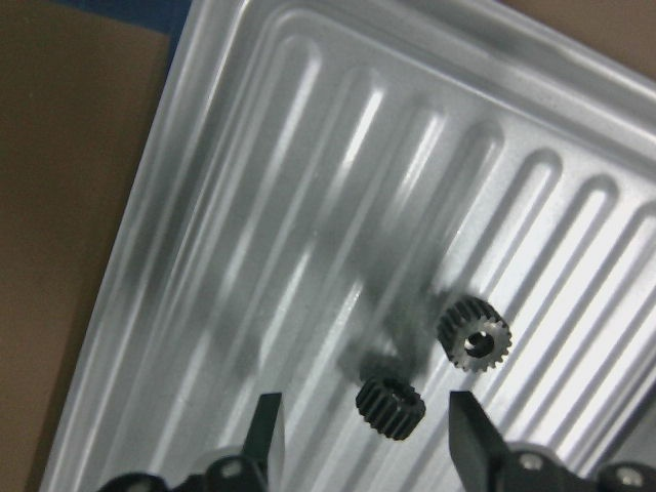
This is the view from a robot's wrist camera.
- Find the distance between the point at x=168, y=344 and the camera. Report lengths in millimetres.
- 165 millimetres
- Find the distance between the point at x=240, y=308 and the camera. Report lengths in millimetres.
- 160 millimetres
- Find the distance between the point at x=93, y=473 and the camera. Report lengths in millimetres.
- 180 millimetres
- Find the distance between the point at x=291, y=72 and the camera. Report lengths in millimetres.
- 139 millimetres
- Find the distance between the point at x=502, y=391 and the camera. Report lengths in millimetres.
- 169 millimetres
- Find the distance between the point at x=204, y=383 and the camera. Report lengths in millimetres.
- 169 millimetres
